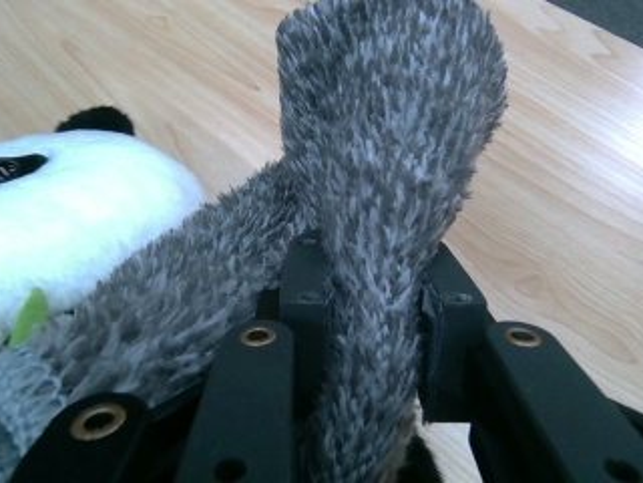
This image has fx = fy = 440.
**Question:** Is it the case that the cloth at 386,202 is closer to the camera than pixel 193,95?
**Answer:** Yes

**Question:** Is it the case that pixel 312,246 is closer to the camera than pixel 145,53?
**Answer:** Yes

**Question:** Is it the case that pixel 338,133 is closer to the camera than pixel 565,101?
**Answer:** Yes

**Question:** What's the distance to pixel 390,79 from the camera position (inches)? Leave out the unit.
**Answer:** 3.7

**Question:** For this image, determine the depth of pixel 238,256. (Unit: inches) Leave out the unit.
**Answer:** 4.4

**Question:** how far is the cloth at 386,202 from pixel 145,53 in real life
(Unit: inches) Leave out the unit.
**Answer:** 11.2

**Question:** Calculate the distance from pixel 338,133 to pixel 312,246. (Unit: inches) Leave out the unit.
**Answer:** 1.0

